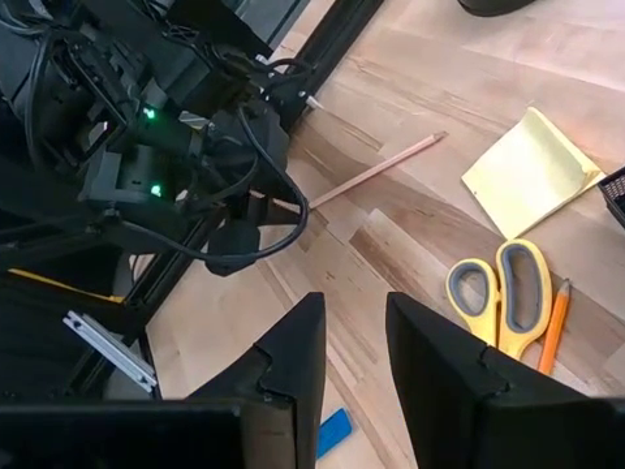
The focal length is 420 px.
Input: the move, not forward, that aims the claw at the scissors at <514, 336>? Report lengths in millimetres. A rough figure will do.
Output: Approximately 115 millimeters to the right and 103 millimeters down.
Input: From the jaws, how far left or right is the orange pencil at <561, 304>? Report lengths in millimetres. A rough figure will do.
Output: From here, 143 millimeters to the right.
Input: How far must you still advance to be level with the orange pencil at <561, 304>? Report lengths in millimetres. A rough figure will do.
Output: 141 millimeters.
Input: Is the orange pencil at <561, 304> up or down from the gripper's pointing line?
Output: To aim directly at the orange pencil at <561, 304>, the end effector must shift, in its own frame, down.
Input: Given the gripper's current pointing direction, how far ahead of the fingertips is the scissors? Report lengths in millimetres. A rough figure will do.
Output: About 139 millimeters along the axis.
